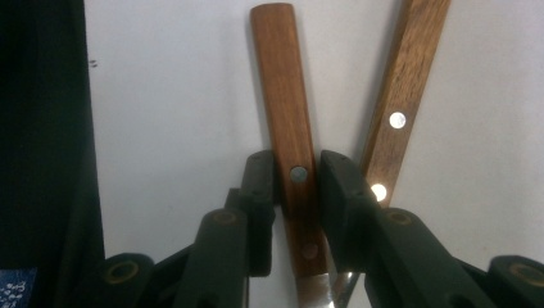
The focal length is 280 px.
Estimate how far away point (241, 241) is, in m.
0.061
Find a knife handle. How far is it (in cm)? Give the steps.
Location: (272, 16)
Endpoints: (272, 142), (310, 136)
Size in pixels = √((310 − 272)² + (142 − 136)²) = 38 px
Physical size ≈ 1.2 cm
Depth = focal length × physical size / size in pixels = 280 × 1.2 / 38 = 8.8 cm
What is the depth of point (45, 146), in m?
0.109
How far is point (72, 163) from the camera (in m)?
0.109
